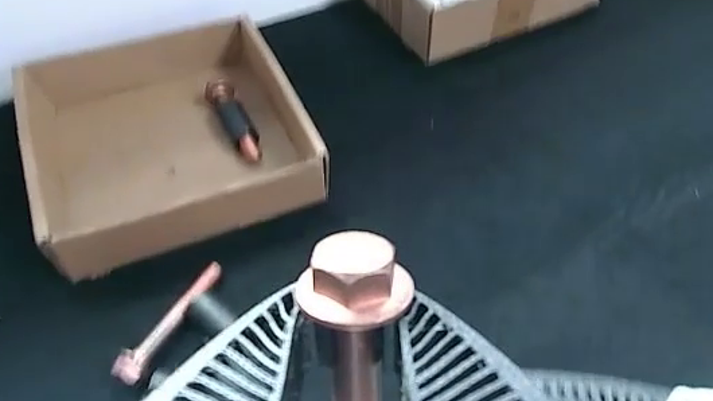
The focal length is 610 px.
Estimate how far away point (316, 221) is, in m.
0.376
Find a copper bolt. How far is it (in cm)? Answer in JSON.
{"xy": [129, 369], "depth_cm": 30.0}
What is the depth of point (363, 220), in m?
0.381
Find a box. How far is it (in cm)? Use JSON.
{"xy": [135, 175], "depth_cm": 37.7}
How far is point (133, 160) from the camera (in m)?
0.384
